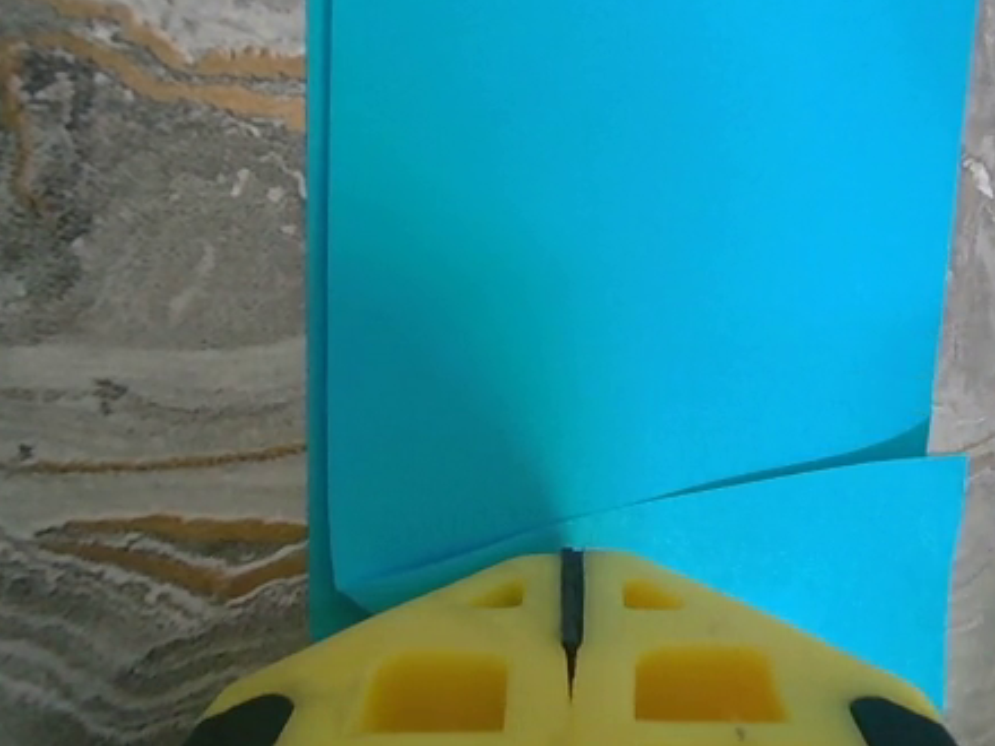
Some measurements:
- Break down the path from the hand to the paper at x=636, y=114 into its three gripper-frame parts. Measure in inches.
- 0.3 inches to the right, then 1.8 inches up, then 0.9 inches forward.
